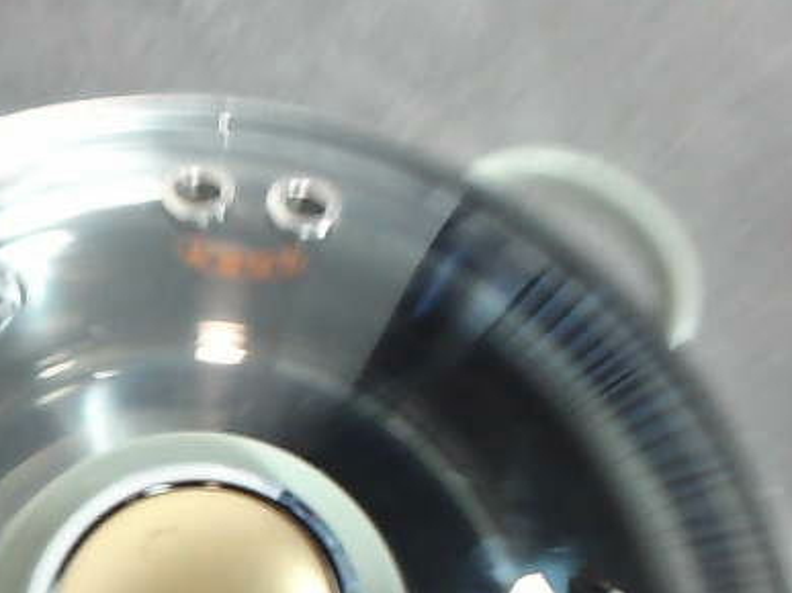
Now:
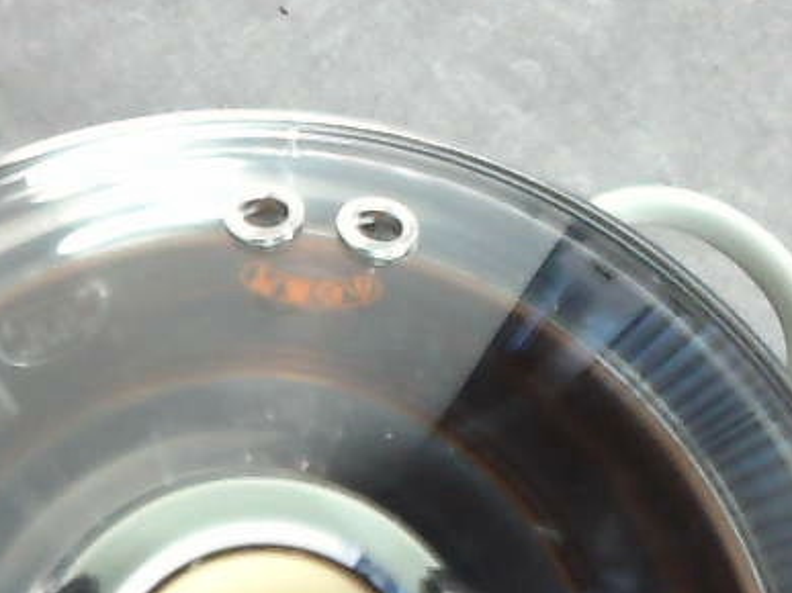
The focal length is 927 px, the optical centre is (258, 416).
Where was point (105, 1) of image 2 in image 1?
[1, 2]
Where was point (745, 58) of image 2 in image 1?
[612, 35]
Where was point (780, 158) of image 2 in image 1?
[650, 126]
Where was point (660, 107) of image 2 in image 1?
[537, 84]
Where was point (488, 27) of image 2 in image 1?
[373, 16]
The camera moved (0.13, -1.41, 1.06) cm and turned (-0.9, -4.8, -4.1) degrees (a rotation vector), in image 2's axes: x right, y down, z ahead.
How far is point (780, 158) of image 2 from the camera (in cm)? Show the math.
In image 1: (650, 126)
Lens distortion: small
Without the rotation = (650, 126) rotated by (0.9, 4.8, 4.1) degrees = (769, 131)
Parallax in y = 131 - 158 = -27 px
Pixels from centre = 131 - 416 = -285 px
Depth = (focal length * move down - pixels from centre * move ahead) / parallax = (927 * (-1.41) - (-285) * 1.06) / (-27) = (-1307.07 - (-302.1)) / (-27) = -1004.97 / (-27) = 37.2 cm
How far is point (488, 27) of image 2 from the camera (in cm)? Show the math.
In image 1: (373, 16)
Lens distortion: small
Without the rotation = (373, 16) rotated by (0.9, 4.8, 4.1) degrees = (484, 5)
Parallax in y = 5 - 27 = -22 px
Pixels from centre = 5 - 416 = -411 px
Depth = (focal length * move down - pixels from centre * move ahead) / parallax = (927 * (-1.41) - (-411) * 1.06) / (-22) = (-1307.07 - (-435.66)) / (-22) = -871.41 / (-22) = 39.6 cm
